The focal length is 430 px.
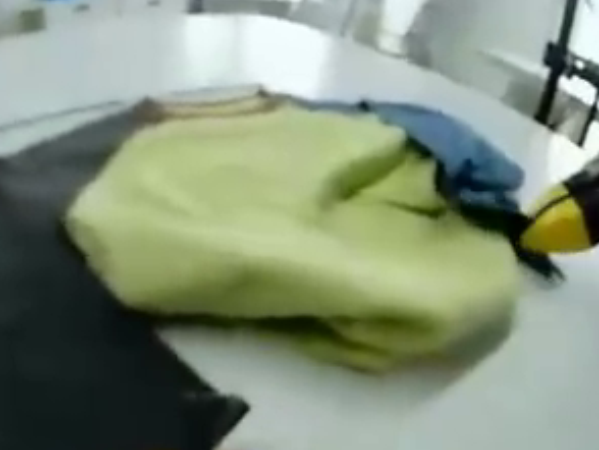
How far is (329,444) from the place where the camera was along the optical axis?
0.127m

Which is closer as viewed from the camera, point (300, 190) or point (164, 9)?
point (300, 190)

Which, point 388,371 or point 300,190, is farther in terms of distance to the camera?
point 300,190

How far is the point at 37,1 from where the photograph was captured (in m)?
1.665

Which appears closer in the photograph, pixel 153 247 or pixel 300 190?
pixel 153 247

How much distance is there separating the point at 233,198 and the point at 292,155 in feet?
0.251

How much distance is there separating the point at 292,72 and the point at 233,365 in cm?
46.0

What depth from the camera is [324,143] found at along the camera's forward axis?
0.326m

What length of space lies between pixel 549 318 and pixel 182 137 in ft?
0.850

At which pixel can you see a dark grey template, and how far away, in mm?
(17, 351), 124 mm

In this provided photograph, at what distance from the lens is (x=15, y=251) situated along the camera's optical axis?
0.544 ft

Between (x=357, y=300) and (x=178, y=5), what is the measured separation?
246.3cm

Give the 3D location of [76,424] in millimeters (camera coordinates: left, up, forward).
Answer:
(65, -60, 108)

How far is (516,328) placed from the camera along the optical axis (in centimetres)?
19.3

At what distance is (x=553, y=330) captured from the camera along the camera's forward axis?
198 millimetres

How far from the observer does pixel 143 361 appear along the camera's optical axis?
13.7cm

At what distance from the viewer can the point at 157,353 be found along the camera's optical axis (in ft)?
0.462

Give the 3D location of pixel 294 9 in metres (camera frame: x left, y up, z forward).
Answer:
(-0.036, 1.337, 2.466)
